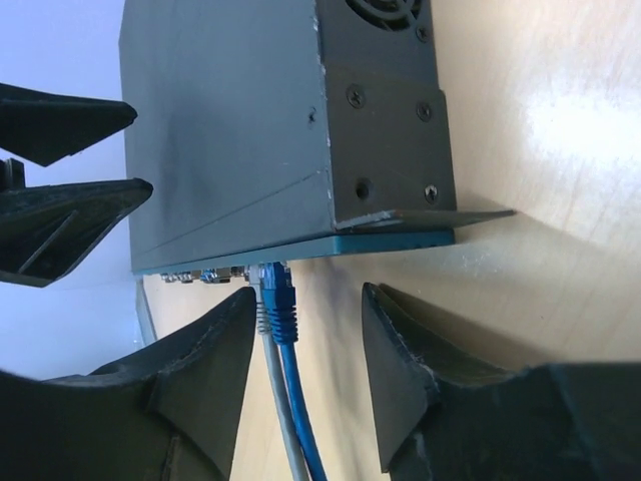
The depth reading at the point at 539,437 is 35mm.
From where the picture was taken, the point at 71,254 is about 228mm away.
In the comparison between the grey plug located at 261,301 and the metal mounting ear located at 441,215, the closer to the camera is the metal mounting ear.
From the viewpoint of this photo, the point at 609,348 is 82mm away.
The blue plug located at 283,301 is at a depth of 155mm.
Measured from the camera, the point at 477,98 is 107mm away.
